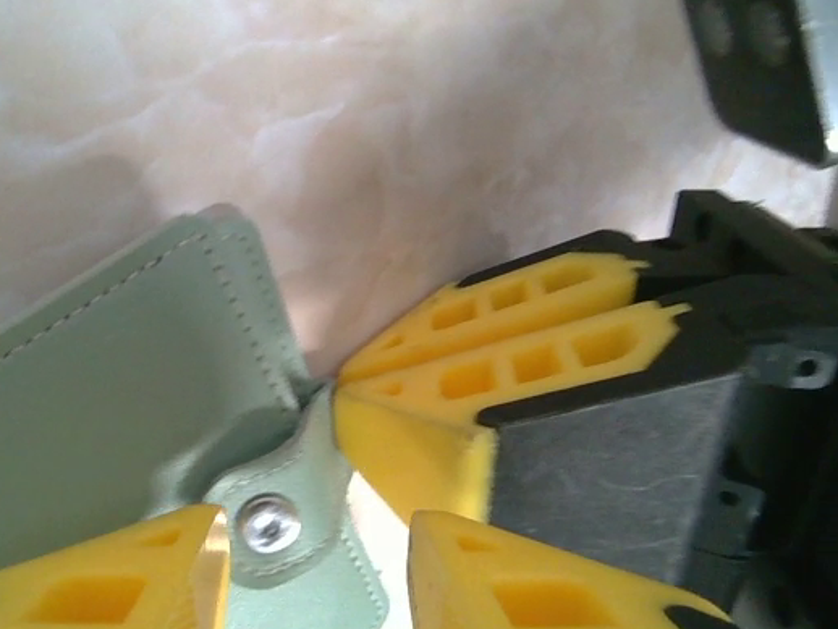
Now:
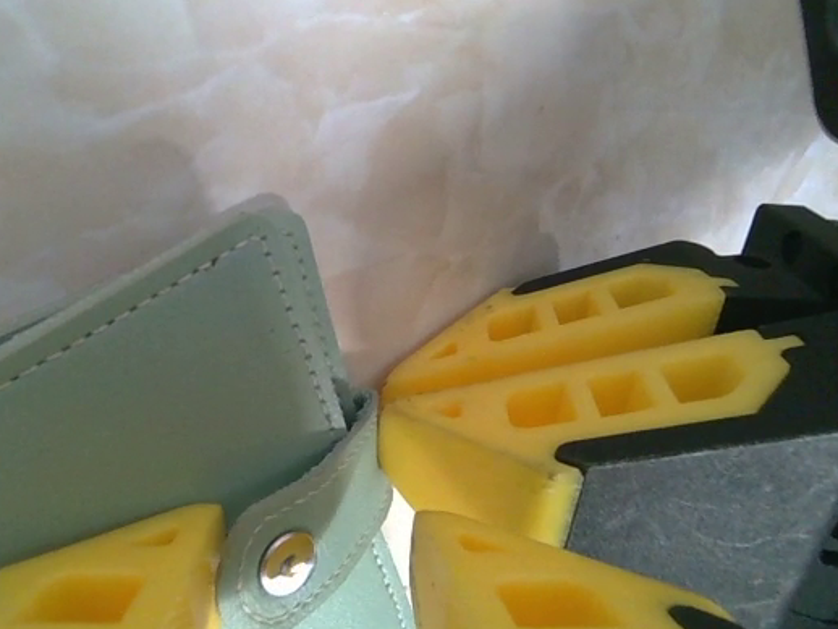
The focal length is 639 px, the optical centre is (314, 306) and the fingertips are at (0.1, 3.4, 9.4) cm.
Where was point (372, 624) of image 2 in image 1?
[343, 596]
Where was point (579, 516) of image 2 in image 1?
[499, 472]
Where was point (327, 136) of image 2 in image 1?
[263, 150]
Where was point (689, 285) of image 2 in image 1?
[608, 268]
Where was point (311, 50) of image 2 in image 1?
[241, 75]
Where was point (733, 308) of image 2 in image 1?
[645, 285]
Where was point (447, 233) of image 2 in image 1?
[387, 232]
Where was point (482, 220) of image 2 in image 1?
[420, 219]
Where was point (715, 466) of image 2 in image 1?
[608, 418]
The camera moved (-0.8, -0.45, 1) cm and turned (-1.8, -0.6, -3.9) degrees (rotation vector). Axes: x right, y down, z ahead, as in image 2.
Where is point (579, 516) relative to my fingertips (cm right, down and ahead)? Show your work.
In image 1: (499, 472)
Lens distortion: small
Without the rotation = (499, 472) rotated by (1.8, 0.6, 3.9) degrees = (494, 464)
Parallax in x = 494 − 579 = -85 px
Pixels from centre = 494 − 314 = 180 px
Depth = (focal length × move right − pixels from centre × move ahead) ÷ parallax = (639 × (-0.8) − 180 × 1) ÷ (-85) = (-511.2 − 180) ÷ (-85) = -691.2 ÷ (-85) = 8.1 cm
Right of the camera = (x − centre x) × depth ÷ focal length = (579 − 314) × 8.1 ÷ 639 = 3.4 cm
Down from the camera = (y − centre y) × depth ÷ focal length = (516 − 306) × 8.1 ÷ 639 = 2.7 cm
Offset = (right, down, depth) − fingertips = (3.4, 2.7, 8.1) − (0.1, 3.4, 9.4) = (3.3, -0.7, -1.3) cm
Between the fingers? maybe
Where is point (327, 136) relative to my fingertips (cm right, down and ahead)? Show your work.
In image 1: (263, 150)
Lens distortion: small
Without the rotation = (263, 150) rotated by (1.8, 0.6, 3.9) degrees = (281, 126)
Parallax in x = 281 − 327 = -46 px
Pixels from centre = 281 − 314 = -33 px
Depth = (focal length × move right − pixels from centre × move ahead) ÷ parallax = (639 × (-0.8) − (-33) × 1) ÷ (-46) = (-511.2 − (-33)) ÷ (-46) = -478.2 ÷ (-46) = 10.4 cm
Right of the camera = (x − centre x) × depth ÷ focal length = (327 − 314) × 10.4 ÷ 639 = 0.2 cm
Down from the camera = (y − centre y) × depth ÷ focal length = (136 − 306) × 10.4 ÷ 639 = -2.8 cm
Offset = (right, down, depth) − fingertips = (0.2, -2.8, 10.4) − (0.1, 3.4, 9.4) = (0.1, -6.2, 1.0) cm
Between the fingers? no
